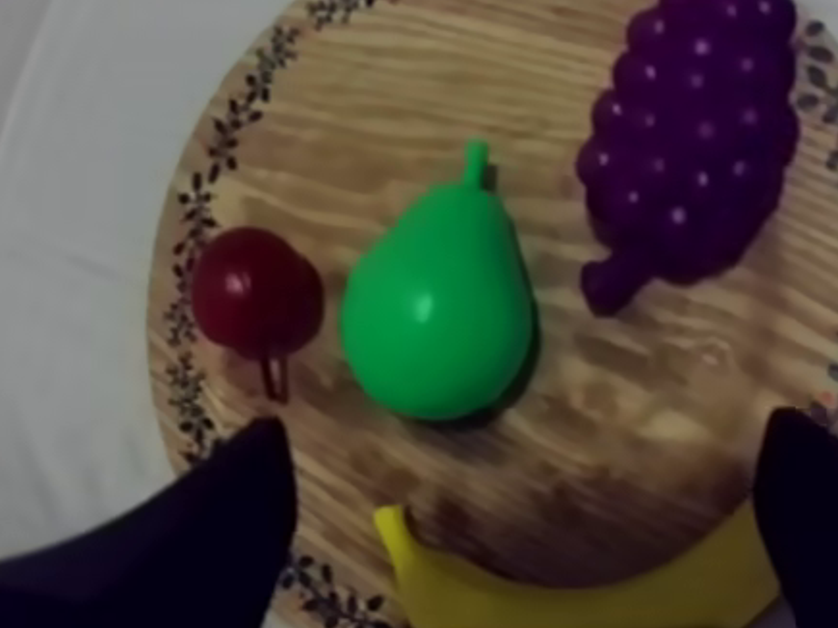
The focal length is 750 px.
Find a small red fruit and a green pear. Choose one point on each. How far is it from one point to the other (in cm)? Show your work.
Small red fruit: pixel (255, 291), depth ≈ 27.5 cm
Green pear: pixel (438, 301), depth ≈ 23.5 cm
Difference in the image plane ≈ 7.6 cm
Depth difference = 27.5 − 23.5 = 4.0 cm
Distance = √(difference in the image plane² + depth difference²) = √(7.6² + 4.0²) = 8.6 cm
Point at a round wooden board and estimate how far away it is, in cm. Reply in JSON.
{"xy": [355, 87], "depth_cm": 32.7}
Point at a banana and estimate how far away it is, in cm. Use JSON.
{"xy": [584, 598], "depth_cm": 22.4}
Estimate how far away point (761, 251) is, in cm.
26.2
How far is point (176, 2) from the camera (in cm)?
38.7
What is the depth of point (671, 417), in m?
0.263
